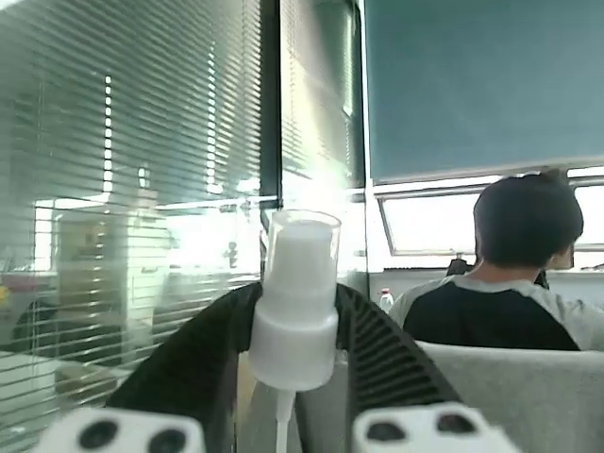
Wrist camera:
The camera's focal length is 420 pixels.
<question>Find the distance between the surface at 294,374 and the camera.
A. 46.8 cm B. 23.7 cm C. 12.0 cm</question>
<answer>C. 12.0 cm</answer>
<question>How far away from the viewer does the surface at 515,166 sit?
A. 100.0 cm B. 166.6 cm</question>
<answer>B. 166.6 cm</answer>
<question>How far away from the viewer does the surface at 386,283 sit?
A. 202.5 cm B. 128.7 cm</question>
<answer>A. 202.5 cm</answer>
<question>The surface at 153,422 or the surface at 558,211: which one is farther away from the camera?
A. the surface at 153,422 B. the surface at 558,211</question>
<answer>B. the surface at 558,211</answer>
